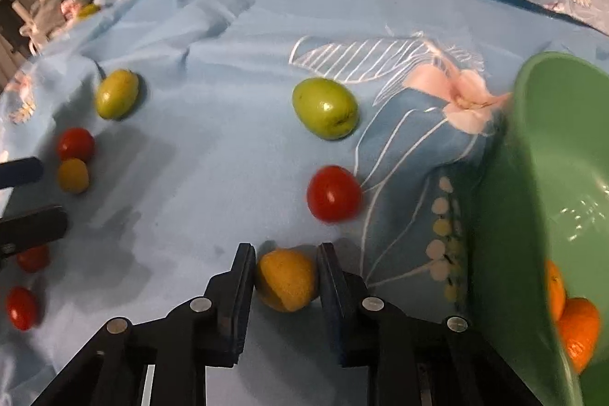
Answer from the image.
If the image is read out row by row starting from the top, is the yellow-orange fruit near (287, 286) reached after the red tomato near (334, 193)?
Yes.
Scrolling through this picture from its lower end, which of the yellow-orange fruit near (287, 286) or the red tomato near (334, 193) do you come across first?
The yellow-orange fruit.
